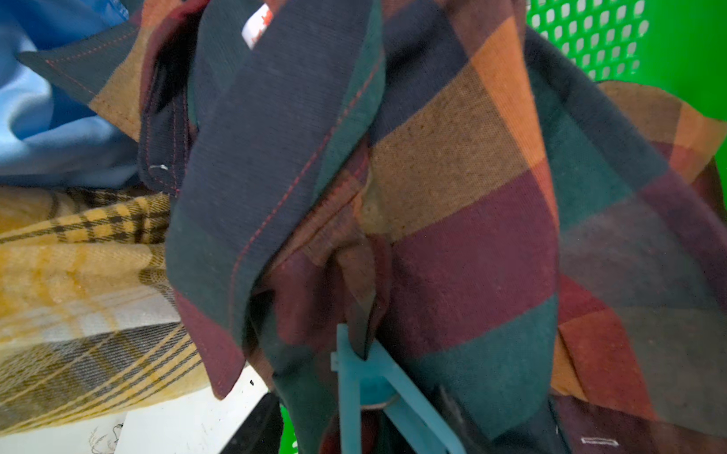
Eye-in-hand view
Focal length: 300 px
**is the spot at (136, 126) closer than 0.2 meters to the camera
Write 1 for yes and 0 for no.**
1

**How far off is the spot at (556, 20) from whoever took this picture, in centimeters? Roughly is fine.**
Approximately 18 centimeters.

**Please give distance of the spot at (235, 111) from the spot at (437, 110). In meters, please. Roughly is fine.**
Approximately 0.05 meters.

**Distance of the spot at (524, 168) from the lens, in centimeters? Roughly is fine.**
Approximately 7 centimeters.

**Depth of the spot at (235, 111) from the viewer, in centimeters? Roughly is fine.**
Approximately 8 centimeters.

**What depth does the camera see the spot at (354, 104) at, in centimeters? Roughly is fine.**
Approximately 7 centimeters.

